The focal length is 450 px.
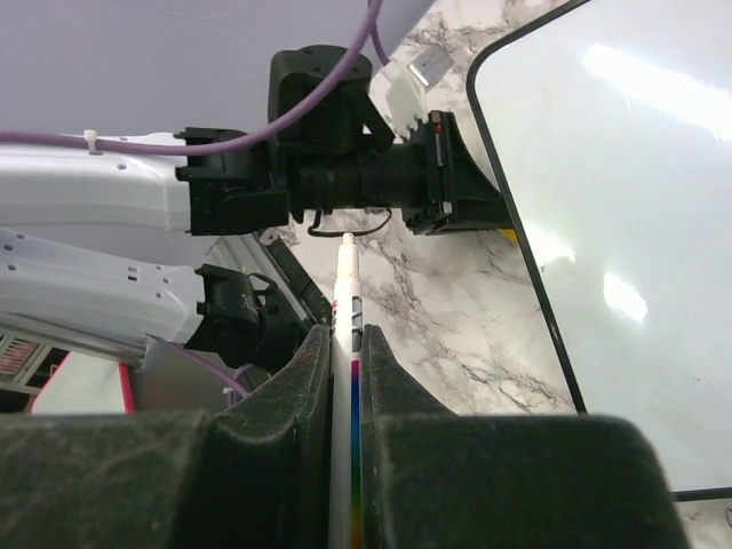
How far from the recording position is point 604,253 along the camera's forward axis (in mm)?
266

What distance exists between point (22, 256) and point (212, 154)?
0.561ft

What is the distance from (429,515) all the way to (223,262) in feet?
2.404

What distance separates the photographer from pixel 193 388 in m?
0.637

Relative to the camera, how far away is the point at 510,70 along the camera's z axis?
28.2cm

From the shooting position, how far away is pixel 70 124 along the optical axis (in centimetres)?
55.5

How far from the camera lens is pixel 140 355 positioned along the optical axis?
2.412 feet

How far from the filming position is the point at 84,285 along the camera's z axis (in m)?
0.365

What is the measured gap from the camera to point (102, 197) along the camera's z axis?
0.306 m

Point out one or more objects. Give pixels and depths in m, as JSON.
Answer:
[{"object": "white pen", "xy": [343, 332], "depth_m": 0.137}]

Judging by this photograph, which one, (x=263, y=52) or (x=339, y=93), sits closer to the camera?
(x=339, y=93)

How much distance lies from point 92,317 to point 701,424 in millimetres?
450

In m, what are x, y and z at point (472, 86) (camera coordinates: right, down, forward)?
(0.068, -0.125, 0.294)

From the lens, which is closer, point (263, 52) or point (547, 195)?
point (547, 195)

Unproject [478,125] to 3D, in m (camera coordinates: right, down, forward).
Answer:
(0.072, -0.100, 0.295)

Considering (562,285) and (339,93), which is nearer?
(562,285)

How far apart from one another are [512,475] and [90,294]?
16.34 inches

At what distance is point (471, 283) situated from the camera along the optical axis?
0.443 metres
